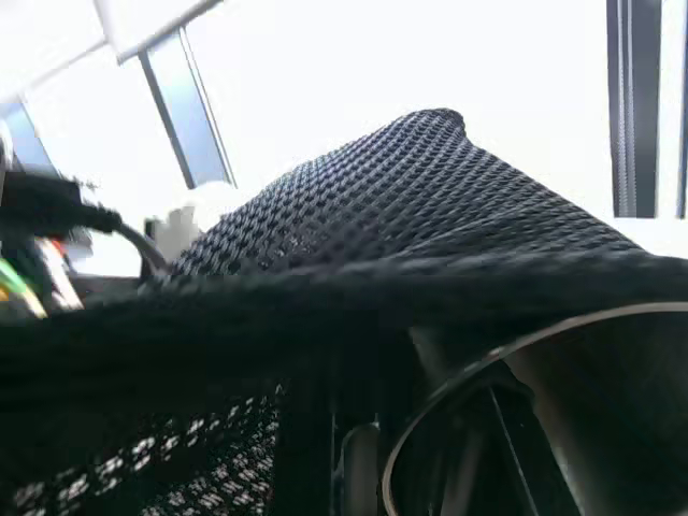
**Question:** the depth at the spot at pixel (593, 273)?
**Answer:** about 0.070 meters

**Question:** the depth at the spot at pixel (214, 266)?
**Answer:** about 0.110 meters

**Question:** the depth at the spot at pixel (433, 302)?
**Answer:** about 0.069 meters

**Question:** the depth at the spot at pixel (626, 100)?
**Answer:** about 0.592 meters

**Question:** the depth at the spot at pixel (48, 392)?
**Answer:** about 0.089 meters

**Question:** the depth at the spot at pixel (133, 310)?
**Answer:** about 0.058 meters

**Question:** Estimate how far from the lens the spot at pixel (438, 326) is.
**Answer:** about 0.071 meters

